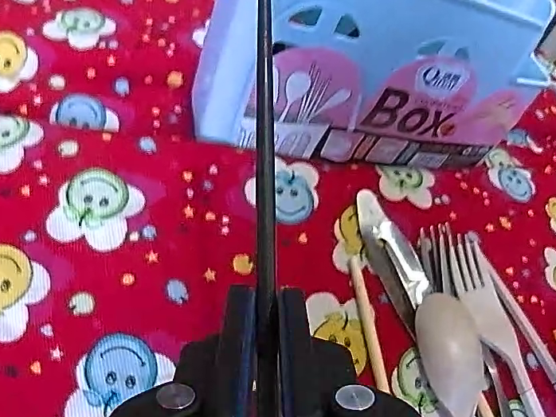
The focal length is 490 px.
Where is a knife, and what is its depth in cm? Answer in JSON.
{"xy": [389, 254], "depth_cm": 22.1}
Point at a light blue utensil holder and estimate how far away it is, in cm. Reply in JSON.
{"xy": [371, 24], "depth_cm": 19.4}
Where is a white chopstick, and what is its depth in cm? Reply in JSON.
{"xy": [526, 329], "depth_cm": 21.3}
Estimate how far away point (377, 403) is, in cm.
7.6
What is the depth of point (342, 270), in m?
0.21
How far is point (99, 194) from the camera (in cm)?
19.6
